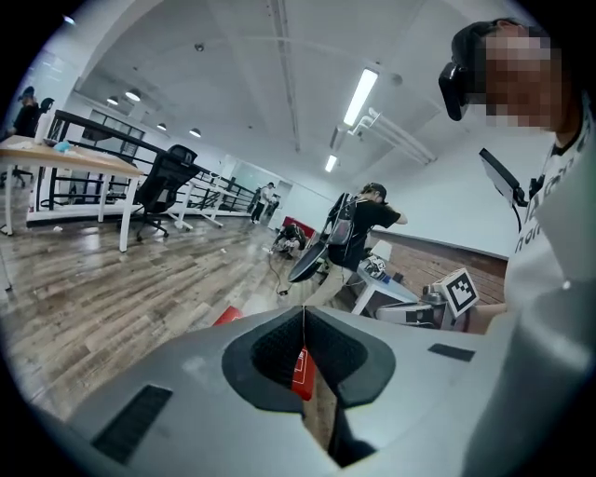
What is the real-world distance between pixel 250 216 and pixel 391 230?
4.98 m

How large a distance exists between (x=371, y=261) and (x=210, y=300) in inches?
59.72

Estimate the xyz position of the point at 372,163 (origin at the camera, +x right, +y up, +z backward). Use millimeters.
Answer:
(1944, 2056, -3367)

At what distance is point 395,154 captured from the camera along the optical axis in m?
2.45

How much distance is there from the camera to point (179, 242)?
1.49m

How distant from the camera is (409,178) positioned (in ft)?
7.26

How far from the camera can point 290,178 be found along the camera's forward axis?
504.0 centimetres

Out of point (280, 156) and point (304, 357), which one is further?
point (280, 156)

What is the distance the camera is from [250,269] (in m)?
1.88

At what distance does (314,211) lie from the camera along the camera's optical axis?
17.102ft

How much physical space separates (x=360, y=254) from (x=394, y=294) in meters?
0.49

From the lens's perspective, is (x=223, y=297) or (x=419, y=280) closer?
(x=223, y=297)

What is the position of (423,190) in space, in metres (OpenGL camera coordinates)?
(1.928, 0.759, -1.755)

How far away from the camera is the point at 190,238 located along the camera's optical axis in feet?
5.76

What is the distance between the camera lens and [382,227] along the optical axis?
8.827 ft

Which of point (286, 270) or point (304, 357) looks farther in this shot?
point (286, 270)

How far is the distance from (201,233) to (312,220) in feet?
12.58
